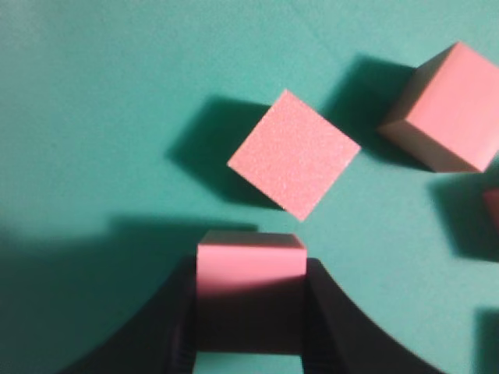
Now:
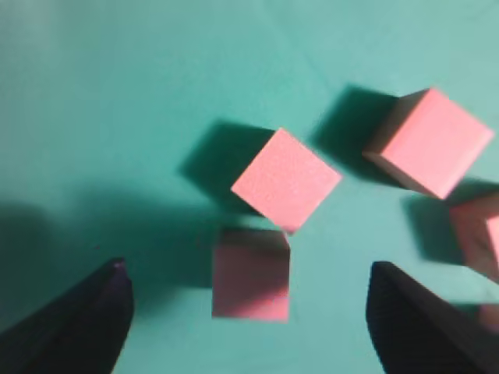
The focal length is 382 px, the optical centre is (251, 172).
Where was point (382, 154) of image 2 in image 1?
[406, 119]
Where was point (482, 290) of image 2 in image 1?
out of view
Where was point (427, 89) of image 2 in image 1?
[454, 44]
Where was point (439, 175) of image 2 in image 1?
[476, 141]
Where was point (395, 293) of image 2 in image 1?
on the gripper
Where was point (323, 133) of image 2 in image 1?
[333, 108]
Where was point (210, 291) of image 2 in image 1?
hidden
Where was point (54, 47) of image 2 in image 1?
[26, 19]
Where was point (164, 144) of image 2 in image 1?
[150, 124]
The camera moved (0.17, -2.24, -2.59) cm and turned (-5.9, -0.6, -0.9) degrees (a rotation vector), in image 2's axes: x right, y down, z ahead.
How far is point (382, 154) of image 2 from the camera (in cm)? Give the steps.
Same point in image 1: (406, 119)
Lens distortion: small
With the camera's turn undone = (406, 119) rotated by (5.9, 0.6, 0.9) degrees = (415, 80)
Parallax in y = 80 − 154 = -74 px
Pixels from centre = 80 − 172 = -92 px
Depth = (focal length × move down − pixels from centre × move ahead) ÷ parallax = (382 × (-2.24) − (-92) × (-2.59)) ÷ (-74) = (-855.68 − 238.28) ÷ (-74) = -1093.96 ÷ (-74) = 14.8 cm
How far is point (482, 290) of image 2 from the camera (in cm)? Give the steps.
Same point in image 1: out of view, so can't triangulate
Depth ≈ 18.2 cm
